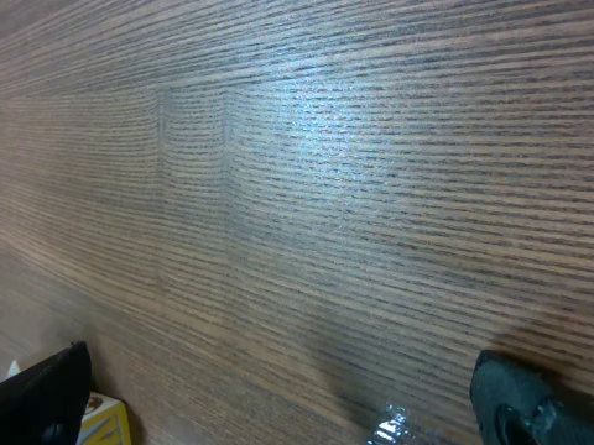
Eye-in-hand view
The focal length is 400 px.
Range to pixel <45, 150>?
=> It's about 18.7 cm away.
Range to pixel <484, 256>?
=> It's about 9.2 cm away.
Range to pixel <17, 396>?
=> It's about 6.8 cm away.
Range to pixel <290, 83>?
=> It's about 11.1 cm away.
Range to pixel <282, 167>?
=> It's about 11.7 cm away.
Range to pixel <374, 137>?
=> It's about 10.1 cm away.
